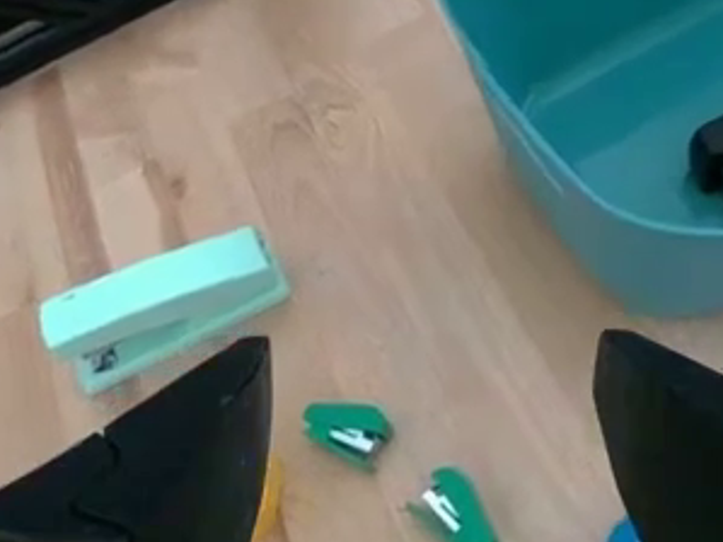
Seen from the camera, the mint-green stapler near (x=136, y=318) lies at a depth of 37.8 cm.
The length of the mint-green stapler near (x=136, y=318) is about 11.3 cm.
